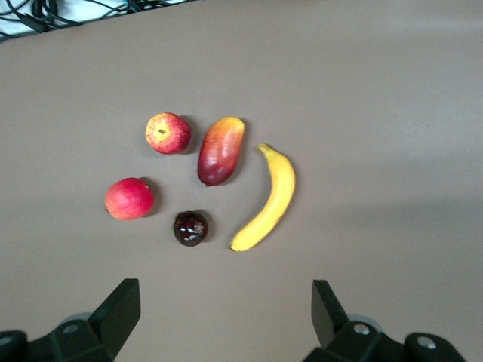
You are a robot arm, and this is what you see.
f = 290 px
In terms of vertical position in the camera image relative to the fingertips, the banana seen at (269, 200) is further up.
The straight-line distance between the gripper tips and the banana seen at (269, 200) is 32.3 centimetres.
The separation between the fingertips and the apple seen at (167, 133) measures 35.8 centimetres.
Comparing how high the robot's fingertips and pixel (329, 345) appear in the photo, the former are higher.
